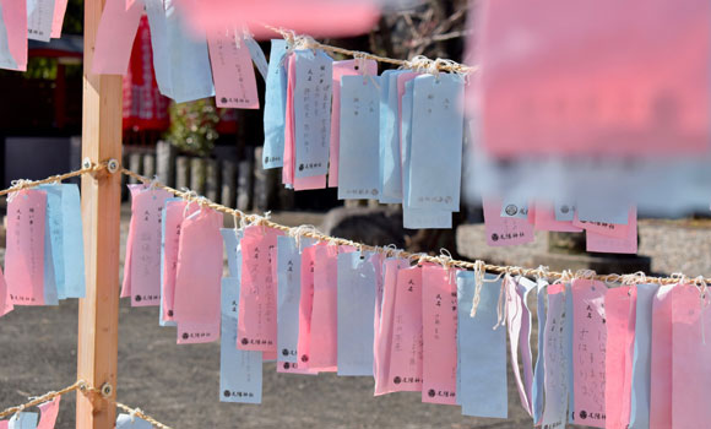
Q: Depth to the pale blue tag located at [407, 210], please. Reply in plain English.
A: Estimated at 5.7 ft.
Q: How far back from the lens is the pink tag with writing located at [439, 335]? Reply in plain English.
A: About 6.0 ft from the camera.
Q: Please verify whether the lens is less than 2.8 ft from the hanging paper slip located at [478, 357]. Answer yes or no.
A: no
Q: How far are the hanging paper slip located at [478, 357] and the pale blue tag located at [407, 210] from each other? Reply in plain English.
A: Around 0.7 ft, point to point.
Q: What's the distance from my viewpoint to pixel [310, 130]? Reply in plain English.
A: Pixel [310, 130] sits about 6.0 ft away.
Q: What distance separates pixel [516, 226] from the camera? Reply in plain English.
A: 6.0 ft from the camera.
Q: From this vantage point, how far off is pixel [278, 309]? Reply in plain English.
A: The depth is 6.3 ft.
